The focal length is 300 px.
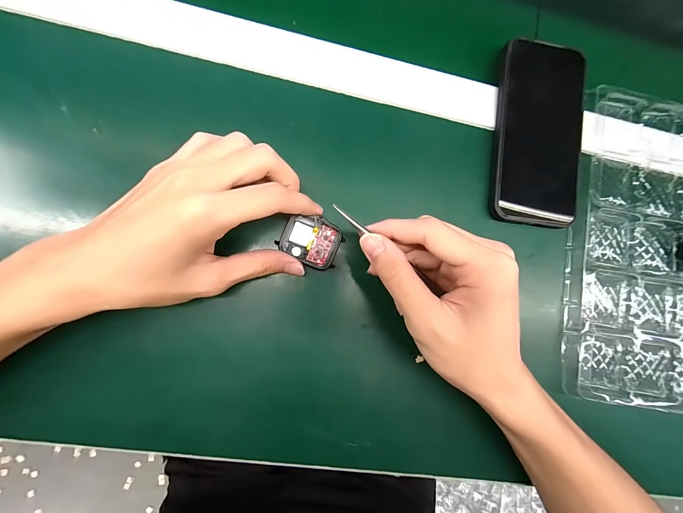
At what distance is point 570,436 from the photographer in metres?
0.199

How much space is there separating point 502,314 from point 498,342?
0.018m

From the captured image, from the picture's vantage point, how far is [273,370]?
24.0 cm

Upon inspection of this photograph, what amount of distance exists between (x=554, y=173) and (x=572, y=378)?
0.580ft

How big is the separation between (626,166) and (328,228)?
0.290 m

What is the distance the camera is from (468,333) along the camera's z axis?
175 mm

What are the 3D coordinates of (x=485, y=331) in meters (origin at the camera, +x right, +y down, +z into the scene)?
(0.083, 0.044, 0.174)

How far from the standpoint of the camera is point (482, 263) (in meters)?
0.167

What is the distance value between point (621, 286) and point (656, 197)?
9.6cm

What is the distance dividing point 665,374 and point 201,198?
0.414 m

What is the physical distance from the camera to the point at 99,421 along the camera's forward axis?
216 millimetres

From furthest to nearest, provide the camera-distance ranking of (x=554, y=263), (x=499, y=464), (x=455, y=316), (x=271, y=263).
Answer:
1. (x=554, y=263)
2. (x=499, y=464)
3. (x=271, y=263)
4. (x=455, y=316)

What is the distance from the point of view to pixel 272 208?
191 millimetres

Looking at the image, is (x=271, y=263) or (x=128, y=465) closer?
(x=271, y=263)

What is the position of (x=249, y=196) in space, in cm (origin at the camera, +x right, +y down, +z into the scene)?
(-5.6, -3.6, 18.0)

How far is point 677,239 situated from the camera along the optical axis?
0.281 meters

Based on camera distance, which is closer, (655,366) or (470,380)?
(470,380)

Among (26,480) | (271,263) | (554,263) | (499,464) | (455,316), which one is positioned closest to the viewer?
(455,316)

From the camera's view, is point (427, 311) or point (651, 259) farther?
point (651, 259)

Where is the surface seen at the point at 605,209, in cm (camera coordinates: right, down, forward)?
(24.2, -4.3, 27.5)

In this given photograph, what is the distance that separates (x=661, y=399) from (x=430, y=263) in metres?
0.260

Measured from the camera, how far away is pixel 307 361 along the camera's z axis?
249 millimetres

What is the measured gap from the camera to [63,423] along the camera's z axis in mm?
210
